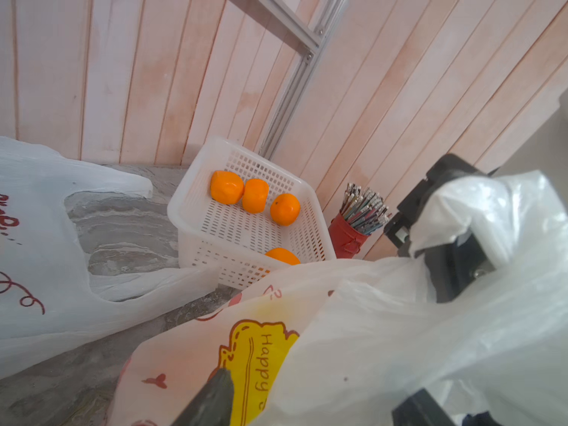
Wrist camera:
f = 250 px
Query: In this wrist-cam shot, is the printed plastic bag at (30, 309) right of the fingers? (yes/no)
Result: No.
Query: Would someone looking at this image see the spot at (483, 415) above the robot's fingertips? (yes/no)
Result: No.
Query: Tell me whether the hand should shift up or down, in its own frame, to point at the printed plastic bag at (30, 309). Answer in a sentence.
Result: The gripper should go down.
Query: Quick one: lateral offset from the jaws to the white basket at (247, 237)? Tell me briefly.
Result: 0.130 m left.
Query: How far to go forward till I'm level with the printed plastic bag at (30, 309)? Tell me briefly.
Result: 0.115 m in the pointing direction.
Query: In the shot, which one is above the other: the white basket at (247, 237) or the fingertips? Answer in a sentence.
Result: In the shot, the white basket at (247, 237) is above the fingertips.
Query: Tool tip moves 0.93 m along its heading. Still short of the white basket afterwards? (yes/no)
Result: No.
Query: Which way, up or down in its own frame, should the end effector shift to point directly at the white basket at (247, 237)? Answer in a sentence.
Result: Move down.
